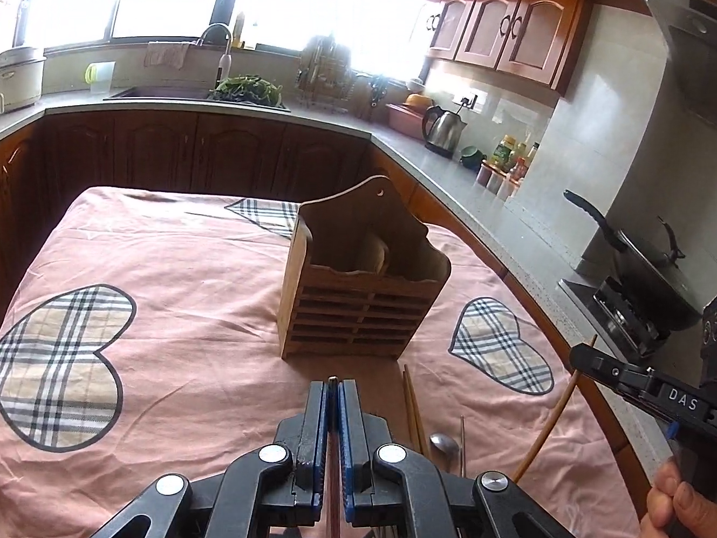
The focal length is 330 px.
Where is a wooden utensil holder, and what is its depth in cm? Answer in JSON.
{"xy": [360, 296], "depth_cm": 30.4}
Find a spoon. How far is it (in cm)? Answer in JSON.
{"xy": [444, 444], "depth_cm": 29.8}
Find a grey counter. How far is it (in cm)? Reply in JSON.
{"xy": [522, 231], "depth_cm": 81.3}
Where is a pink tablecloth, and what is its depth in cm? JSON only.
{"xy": [172, 340], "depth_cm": 30.6}
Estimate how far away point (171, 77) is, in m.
1.265
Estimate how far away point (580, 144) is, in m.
0.681
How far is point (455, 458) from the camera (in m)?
0.291
